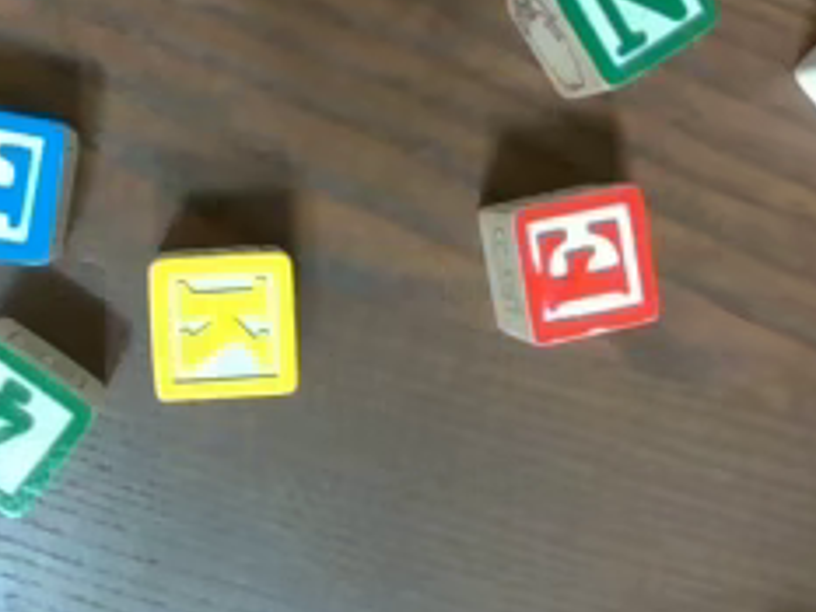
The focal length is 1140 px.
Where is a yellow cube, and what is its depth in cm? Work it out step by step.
Location: (222, 292)
Edges: (219, 254), (227, 397)
Size in pixels = sqrt((227 - 219)**2 + (397 - 254)**2) = 143 px
Actual size ~ 3.0 cm
Depth = focal length * actual size / size in pixels = 1140 * 3.0 / 143 = 23.9 cm
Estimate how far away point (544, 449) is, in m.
0.280
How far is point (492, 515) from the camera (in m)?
0.280
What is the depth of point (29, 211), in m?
0.234
